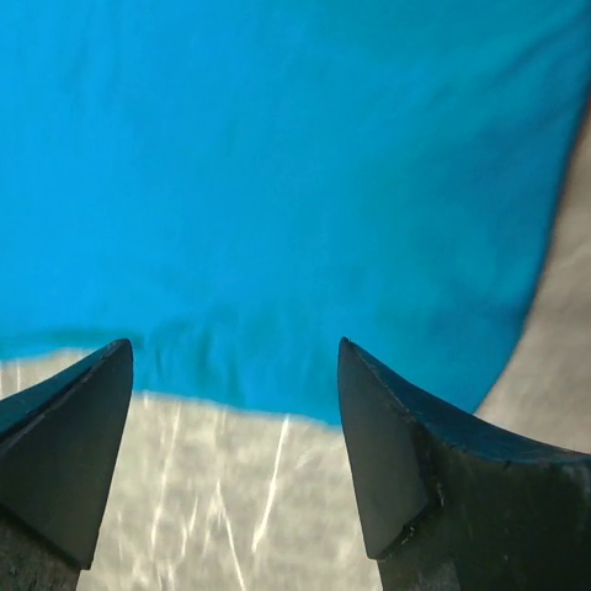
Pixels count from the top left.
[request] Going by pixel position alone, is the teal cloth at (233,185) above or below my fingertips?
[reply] above
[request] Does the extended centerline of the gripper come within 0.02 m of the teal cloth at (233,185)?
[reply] no
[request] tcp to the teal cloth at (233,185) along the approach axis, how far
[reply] 13.6 cm
